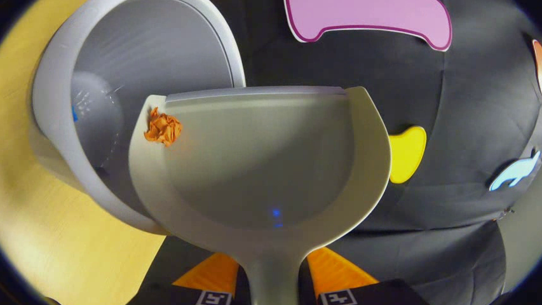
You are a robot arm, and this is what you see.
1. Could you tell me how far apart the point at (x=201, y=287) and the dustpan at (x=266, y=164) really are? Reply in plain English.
It comes to 4.5 in.
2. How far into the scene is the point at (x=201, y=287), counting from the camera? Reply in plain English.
Maybe 3.0 in.
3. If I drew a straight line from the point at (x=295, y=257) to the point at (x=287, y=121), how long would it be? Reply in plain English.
I get 4.6 in.
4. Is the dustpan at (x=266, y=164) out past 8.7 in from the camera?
no
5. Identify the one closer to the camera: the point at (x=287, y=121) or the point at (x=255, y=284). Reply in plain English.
That would be the point at (x=255, y=284).
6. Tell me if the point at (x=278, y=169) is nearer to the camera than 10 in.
yes
